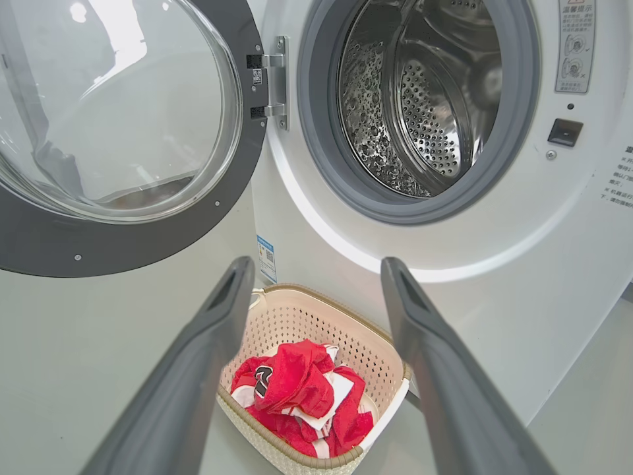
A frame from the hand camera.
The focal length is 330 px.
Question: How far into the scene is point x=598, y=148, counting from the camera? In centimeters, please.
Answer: ~26.5 centimetres.

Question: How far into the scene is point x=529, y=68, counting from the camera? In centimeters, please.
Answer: ~28.9 centimetres.

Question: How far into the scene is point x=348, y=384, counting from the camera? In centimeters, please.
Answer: ~46.1 centimetres.

